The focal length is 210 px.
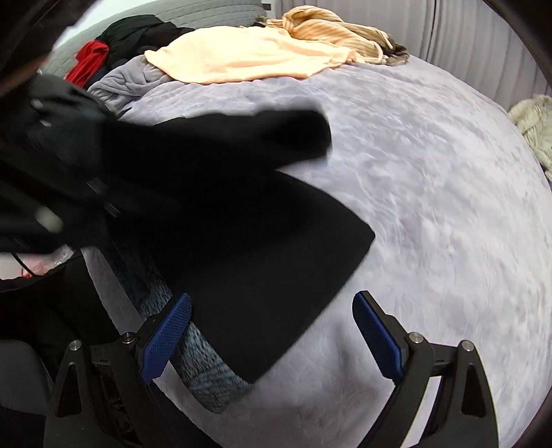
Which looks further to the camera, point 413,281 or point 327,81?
point 327,81

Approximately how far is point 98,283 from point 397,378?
289 mm

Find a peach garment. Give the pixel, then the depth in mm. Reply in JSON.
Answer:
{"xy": [248, 58], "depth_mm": 463}

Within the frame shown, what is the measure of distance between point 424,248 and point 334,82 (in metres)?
0.41

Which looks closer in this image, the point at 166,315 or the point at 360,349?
the point at 166,315

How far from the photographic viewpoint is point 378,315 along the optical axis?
85mm

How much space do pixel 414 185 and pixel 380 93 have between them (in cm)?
28.7

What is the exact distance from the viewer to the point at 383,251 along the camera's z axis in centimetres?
17.3

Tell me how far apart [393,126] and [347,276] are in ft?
0.96

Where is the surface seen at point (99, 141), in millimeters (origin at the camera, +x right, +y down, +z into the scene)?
(-77, -43, 66)

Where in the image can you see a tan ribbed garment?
(331,27)

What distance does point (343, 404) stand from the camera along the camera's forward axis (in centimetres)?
11.1

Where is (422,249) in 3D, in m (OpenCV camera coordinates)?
(0.147, 0.013, 0.166)

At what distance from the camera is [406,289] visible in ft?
0.49

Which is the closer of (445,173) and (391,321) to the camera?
(391,321)

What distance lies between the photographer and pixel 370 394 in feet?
0.36

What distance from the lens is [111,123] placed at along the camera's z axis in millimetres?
67

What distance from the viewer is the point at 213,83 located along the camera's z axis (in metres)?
0.45

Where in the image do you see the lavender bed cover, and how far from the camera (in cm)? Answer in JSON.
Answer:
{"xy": [431, 206], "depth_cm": 19.1}

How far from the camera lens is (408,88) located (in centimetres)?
36.2
